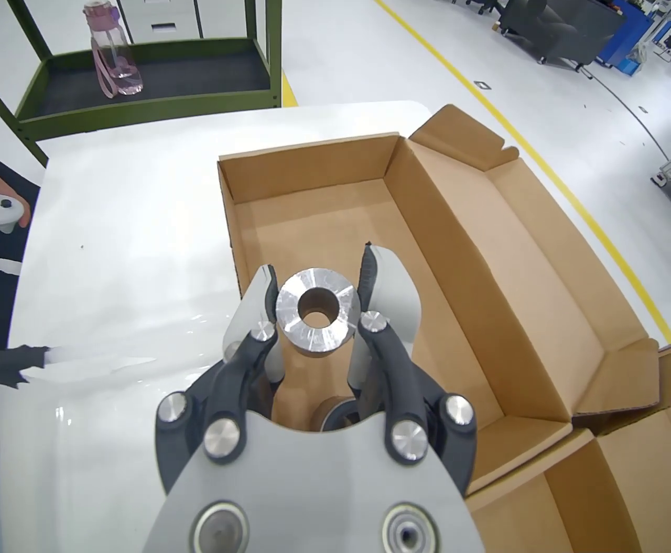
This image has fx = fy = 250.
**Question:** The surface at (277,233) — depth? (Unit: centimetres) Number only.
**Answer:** 28.8

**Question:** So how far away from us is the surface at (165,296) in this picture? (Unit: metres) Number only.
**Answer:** 0.252

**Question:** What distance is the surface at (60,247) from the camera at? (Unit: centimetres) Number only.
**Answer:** 26.3

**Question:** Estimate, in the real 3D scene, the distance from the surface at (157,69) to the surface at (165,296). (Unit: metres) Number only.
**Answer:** 0.869

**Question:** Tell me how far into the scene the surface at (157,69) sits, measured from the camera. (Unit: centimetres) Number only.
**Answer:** 72.4

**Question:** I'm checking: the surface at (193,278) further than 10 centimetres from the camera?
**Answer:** yes

